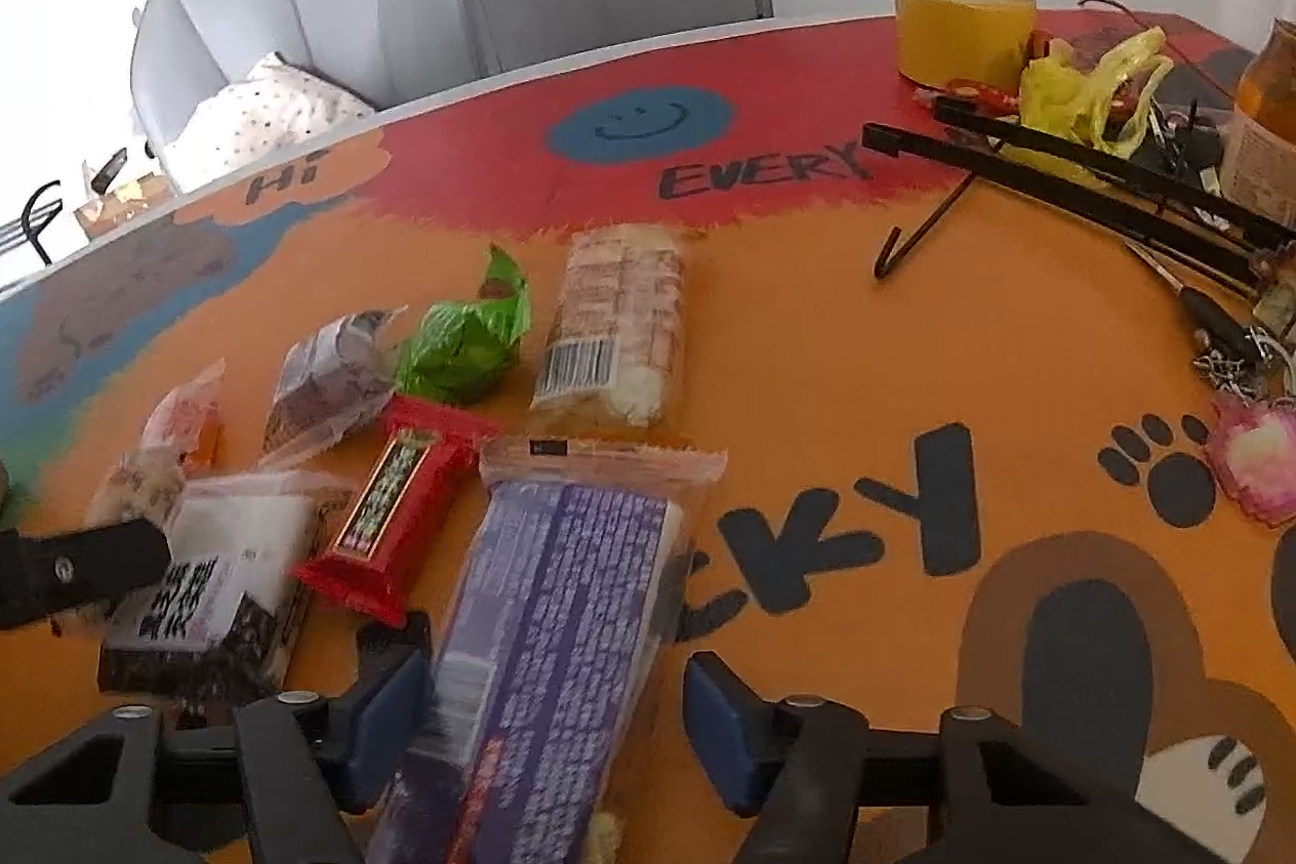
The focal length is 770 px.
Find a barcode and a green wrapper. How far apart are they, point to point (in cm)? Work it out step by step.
Barcode: pixel (580, 362), depth ≈ 21.0 cm
Green wrapper: pixel (467, 343), depth ≈ 22.6 cm
Gap in the image plane ≈ 3.4 cm
Depth gap = 22.6 - 21.0 = 1.6 cm
Straight-line distance = √(gap in the image plane² + depth gap²) = √(3.4² + 1.6²) = 3.8 cm
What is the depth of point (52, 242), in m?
1.635
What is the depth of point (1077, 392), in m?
0.188
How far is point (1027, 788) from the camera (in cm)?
7.1
